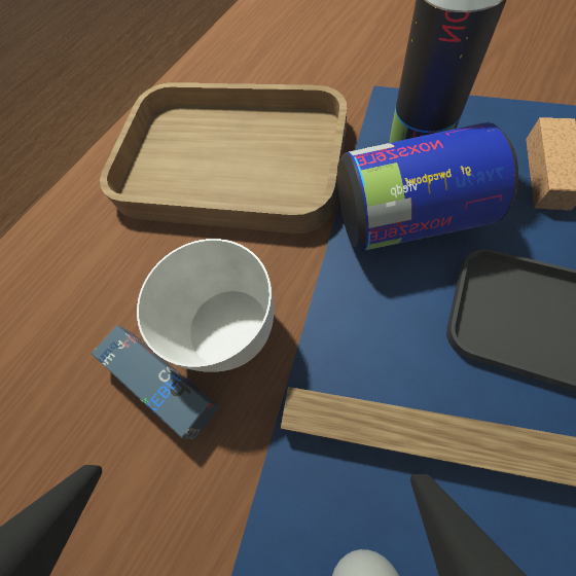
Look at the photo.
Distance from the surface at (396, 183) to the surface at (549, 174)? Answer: 141 millimeters.
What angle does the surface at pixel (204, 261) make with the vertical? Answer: 8 degrees.
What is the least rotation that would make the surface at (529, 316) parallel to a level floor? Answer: 0 degrees.
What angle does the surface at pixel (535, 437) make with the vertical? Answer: 90 degrees.
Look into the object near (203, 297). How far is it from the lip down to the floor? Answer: 61 millimeters.
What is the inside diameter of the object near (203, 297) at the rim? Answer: 84 millimeters.
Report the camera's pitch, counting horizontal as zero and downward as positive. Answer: 65 degrees.
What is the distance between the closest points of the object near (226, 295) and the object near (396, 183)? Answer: 72 millimeters.
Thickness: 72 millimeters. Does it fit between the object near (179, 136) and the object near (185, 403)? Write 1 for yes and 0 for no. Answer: 1
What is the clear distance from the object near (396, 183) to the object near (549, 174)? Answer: 45 millimeters.
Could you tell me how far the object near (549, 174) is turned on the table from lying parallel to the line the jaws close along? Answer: 82 degrees.
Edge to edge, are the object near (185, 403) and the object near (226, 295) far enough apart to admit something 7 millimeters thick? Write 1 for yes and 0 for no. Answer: 1
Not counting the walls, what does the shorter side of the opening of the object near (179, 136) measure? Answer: 139 millimeters.
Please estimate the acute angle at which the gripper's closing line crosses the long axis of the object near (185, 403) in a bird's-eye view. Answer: 35 degrees.
